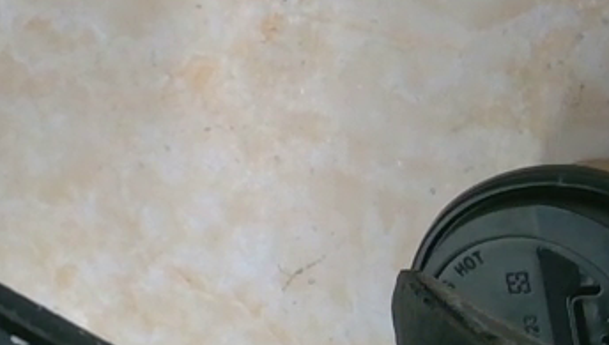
Given the spot at pixel (75, 165) and the spot at pixel (273, 110), return the one closer to the camera.

The spot at pixel (273, 110).

Estimate the camera's range to the spot at pixel (588, 253).

About 0.213 m.

What is the distance between the camera and the spot at pixel (450, 80)?

About 0.325 m.

I want to know how far the spot at pixel (316, 145) is from the camera.

About 0.360 m.

What's the z-distance of the spot at pixel (34, 174) from the camera?

About 0.455 m.

Tell me how far into the scene the spot at pixel (427, 257) sits, measured from the camera.

About 0.243 m.

